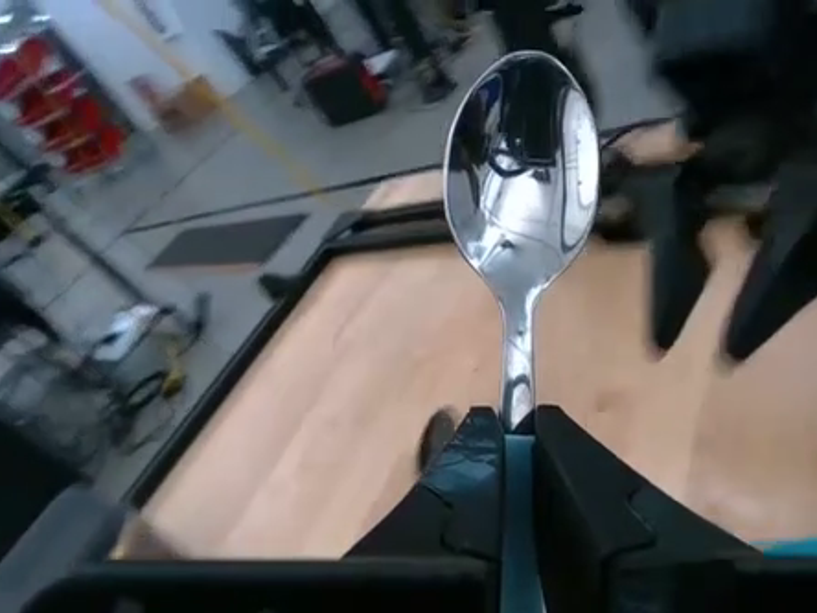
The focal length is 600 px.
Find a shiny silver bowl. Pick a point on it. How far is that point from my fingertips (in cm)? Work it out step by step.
Where the fingertips would meet: pixel (499, 441), depth ≈ 11.0 cm
Shiny silver bowl: pixel (523, 137), depth ≈ 11.4 cm
Ahead = object depth - fingertip depth = 11.4 - 11.0 = 0.4 cm
Right of the fingertips ≈ 0.5 cm
Down from the fingertips ≈ -5.7 cm
Straight-line distance = √(ahead² + right² + down²) = √(0.4² + 0.5² + (-5.7)²) = 5.7 cm
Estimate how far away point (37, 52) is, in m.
4.412
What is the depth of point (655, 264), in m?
0.260
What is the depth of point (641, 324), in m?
0.495
